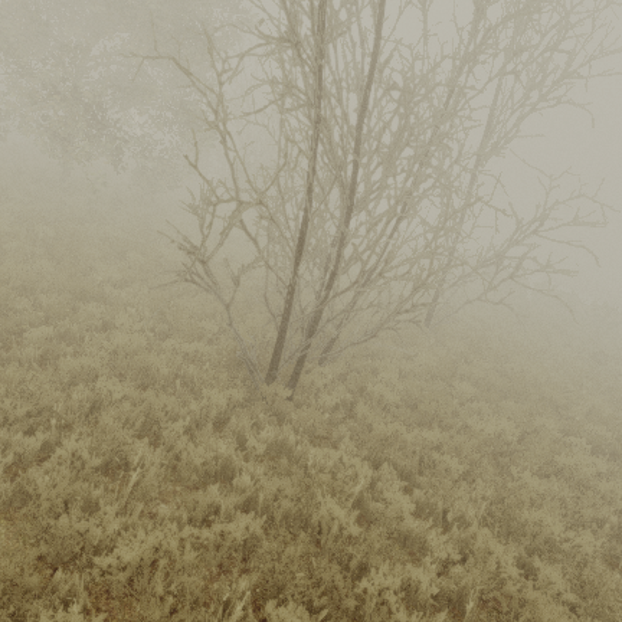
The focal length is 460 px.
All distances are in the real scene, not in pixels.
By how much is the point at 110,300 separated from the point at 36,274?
1559 millimetres

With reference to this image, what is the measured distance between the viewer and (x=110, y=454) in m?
5.61

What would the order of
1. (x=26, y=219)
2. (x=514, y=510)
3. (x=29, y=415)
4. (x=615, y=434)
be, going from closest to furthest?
(x=29, y=415) → (x=514, y=510) → (x=615, y=434) → (x=26, y=219)

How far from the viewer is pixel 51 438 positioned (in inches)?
219

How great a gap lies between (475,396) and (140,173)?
1527 cm

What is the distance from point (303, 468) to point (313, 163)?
4.03 metres

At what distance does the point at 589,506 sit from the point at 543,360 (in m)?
9.03

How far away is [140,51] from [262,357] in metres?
12.4

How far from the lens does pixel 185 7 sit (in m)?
15.7

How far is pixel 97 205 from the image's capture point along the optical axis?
1690 cm

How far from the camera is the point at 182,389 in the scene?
24.6ft

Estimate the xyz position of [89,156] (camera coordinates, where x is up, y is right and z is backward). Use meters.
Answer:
(5.21, -7.31, -15.15)

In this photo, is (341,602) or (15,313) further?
(15,313)

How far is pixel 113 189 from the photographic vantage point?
68.0 ft

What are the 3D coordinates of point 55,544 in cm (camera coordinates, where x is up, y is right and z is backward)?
(-198, -219, -438)

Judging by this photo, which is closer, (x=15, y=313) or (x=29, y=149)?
(x=15, y=313)

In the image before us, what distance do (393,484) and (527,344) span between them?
459 inches

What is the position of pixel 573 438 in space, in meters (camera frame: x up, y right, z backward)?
(-2.48, 5.25, -9.30)

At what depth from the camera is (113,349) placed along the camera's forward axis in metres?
7.43

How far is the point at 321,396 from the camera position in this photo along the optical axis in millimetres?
8254

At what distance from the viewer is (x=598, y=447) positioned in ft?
31.9

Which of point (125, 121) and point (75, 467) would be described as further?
point (125, 121)

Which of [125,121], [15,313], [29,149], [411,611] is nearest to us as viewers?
[411,611]
